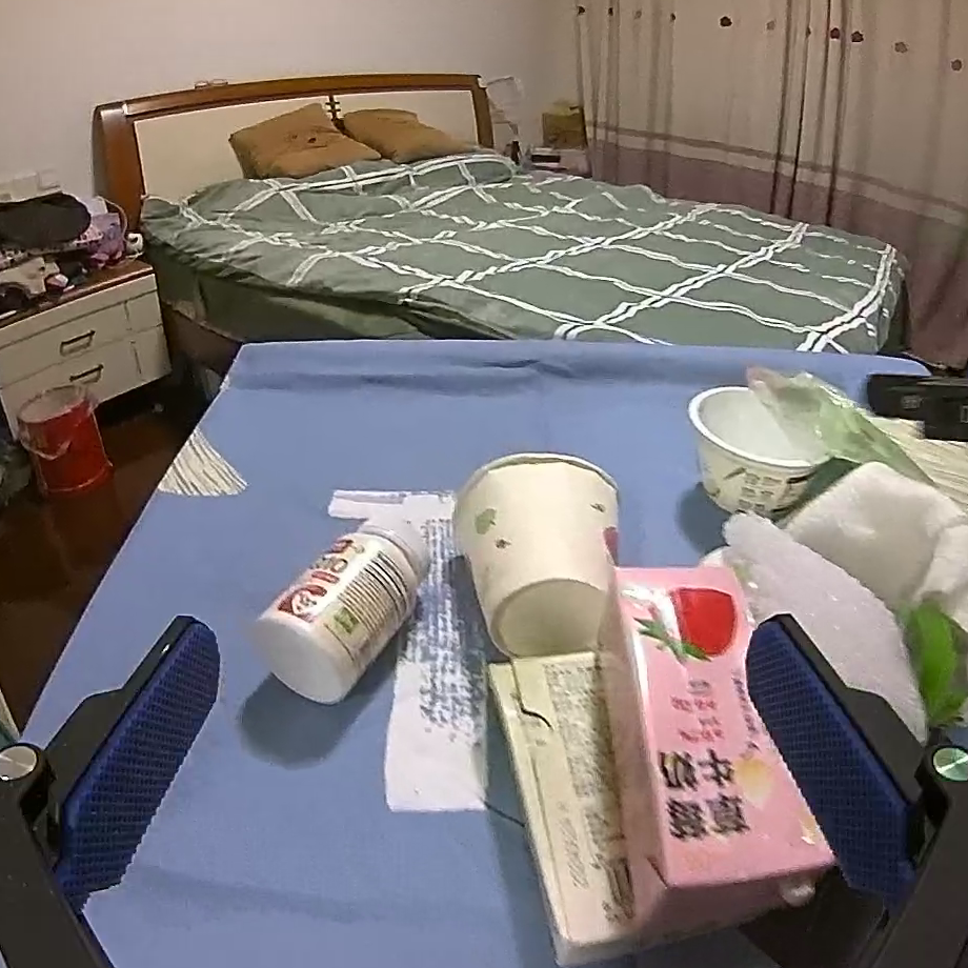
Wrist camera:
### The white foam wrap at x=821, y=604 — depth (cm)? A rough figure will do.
It's roughly 20 centimetres from the lens.

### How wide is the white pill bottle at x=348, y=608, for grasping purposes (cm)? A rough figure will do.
Just about 5 centimetres.

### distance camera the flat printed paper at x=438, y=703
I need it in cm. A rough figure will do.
It's roughly 26 centimetres from the lens.

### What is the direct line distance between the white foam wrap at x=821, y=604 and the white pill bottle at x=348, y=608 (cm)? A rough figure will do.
I'd say 18 centimetres.

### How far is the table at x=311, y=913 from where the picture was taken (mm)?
Estimated at 175 millimetres.

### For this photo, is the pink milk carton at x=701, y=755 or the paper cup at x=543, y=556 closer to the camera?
Looks like the pink milk carton.

